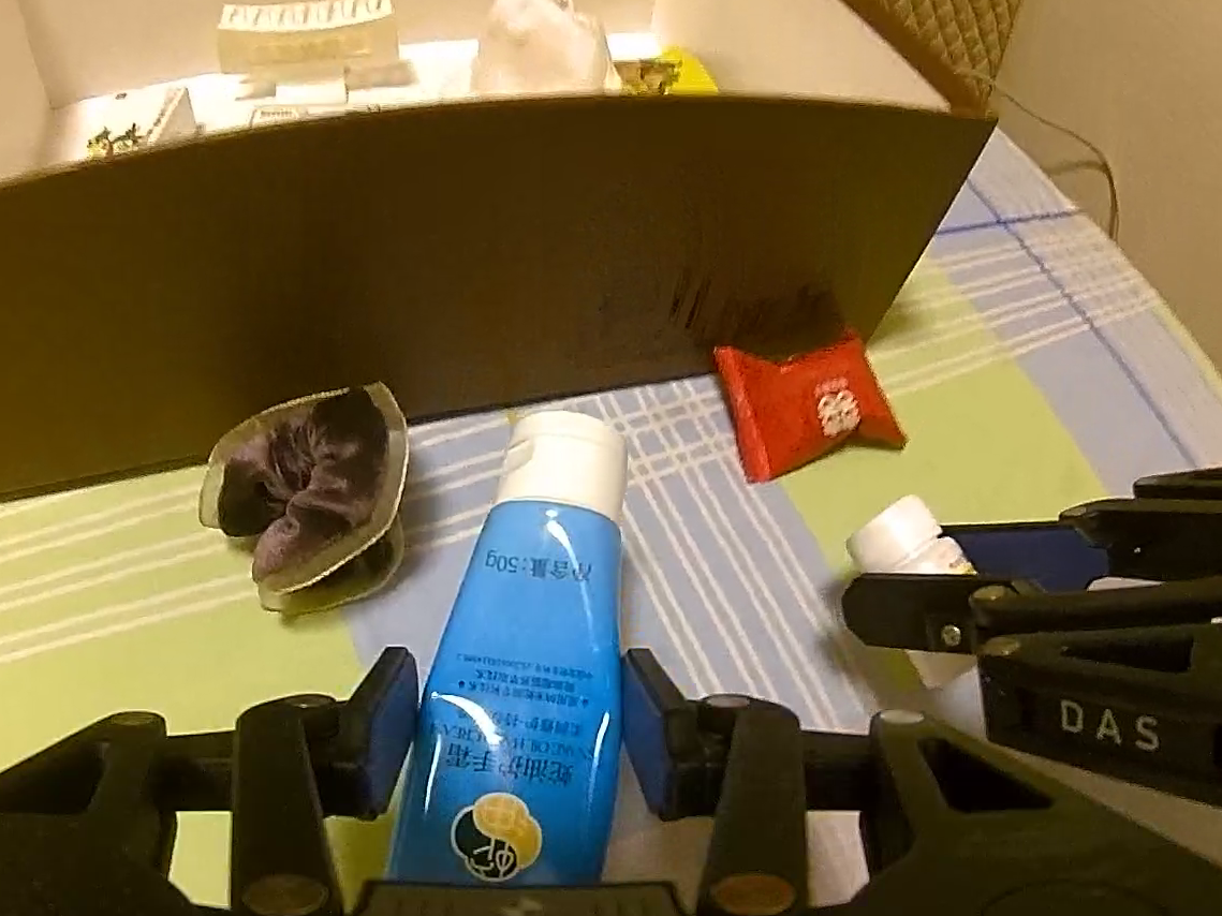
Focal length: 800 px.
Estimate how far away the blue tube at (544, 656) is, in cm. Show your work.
Physical span ≈ 3.5 cm
Edges: (440, 638), (622, 671)
Span in pixels = √((622 − 440)² + (671 − 638)²) = 185 px
Depth = focal length × physical span / span in pixels = 800 × 3.5 / 185 = 15.1 cm
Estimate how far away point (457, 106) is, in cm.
16.1
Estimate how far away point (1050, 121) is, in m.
0.769
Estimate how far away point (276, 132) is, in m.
0.153
